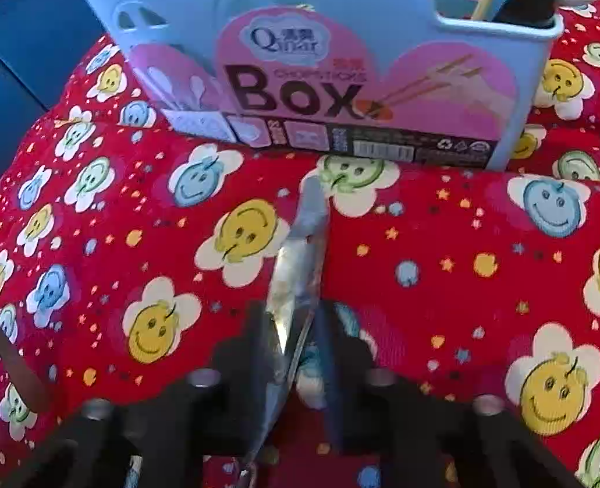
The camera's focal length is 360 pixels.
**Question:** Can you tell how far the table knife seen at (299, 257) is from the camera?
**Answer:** Roughly 13.4 centimeters

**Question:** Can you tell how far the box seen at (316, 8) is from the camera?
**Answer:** Roughly 9.0 centimeters

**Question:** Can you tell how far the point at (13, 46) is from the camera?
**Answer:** Roughly 40.6 centimeters

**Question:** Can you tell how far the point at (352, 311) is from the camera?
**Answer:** Roughly 12.6 centimeters

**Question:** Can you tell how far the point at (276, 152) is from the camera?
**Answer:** Roughly 16.5 centimeters

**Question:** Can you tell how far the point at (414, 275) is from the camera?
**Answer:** Roughly 12.5 centimeters

